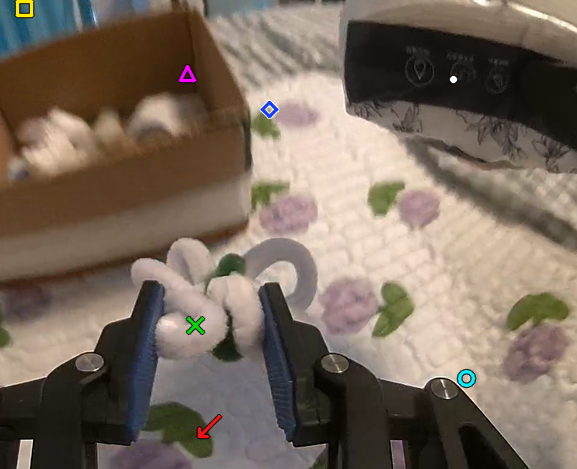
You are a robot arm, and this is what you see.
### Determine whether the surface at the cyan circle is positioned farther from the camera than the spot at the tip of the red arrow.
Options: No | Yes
Yes

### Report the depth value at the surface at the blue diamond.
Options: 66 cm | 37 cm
37 cm

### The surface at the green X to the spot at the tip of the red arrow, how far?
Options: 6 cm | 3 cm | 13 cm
13 cm

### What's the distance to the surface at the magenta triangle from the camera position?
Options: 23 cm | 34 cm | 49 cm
34 cm

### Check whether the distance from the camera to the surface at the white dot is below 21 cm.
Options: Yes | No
Yes

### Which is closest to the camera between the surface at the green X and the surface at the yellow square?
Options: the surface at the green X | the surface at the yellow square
the surface at the green X

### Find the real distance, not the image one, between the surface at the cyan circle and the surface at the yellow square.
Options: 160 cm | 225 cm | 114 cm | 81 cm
225 cm

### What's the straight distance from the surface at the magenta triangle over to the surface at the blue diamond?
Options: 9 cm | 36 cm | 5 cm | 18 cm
9 cm

